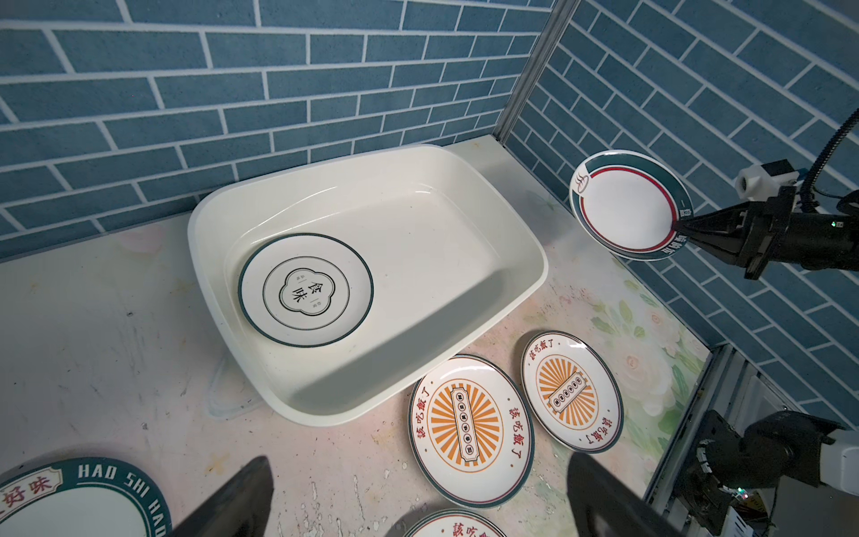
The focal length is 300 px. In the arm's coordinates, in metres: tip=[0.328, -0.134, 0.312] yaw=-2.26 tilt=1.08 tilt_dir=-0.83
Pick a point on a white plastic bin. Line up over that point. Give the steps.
White plastic bin: pixel (520, 297)
Spot straight below the gripper: (340, 502)
Error right in the picture ≈ 0.218 m
Error up in the picture ≈ 0.230 m
Picture right, in the arm's axes = (cos(yaw), sin(yaw)) = (cos(-2.26), sin(-2.26)) = (-0.636, -0.772)
Picture up, in the arm's axes = (-sin(yaw), cos(yaw)) = (0.772, -0.636)
Move = error right * picture right + error up * picture up = 0.218 * (-0.636, -0.772) + 0.230 * (0.772, -0.636) = (0.039, -0.315) m
Target = tip + move = (0.328, -0.134) + (0.039, -0.315) = (0.367, -0.449) m
Length of the move = sqrt(0.039^2 + (-0.315)^2) = 0.317 m
Lined up before the move (within 0.02 m)? 0.317 >= 0.02, so no
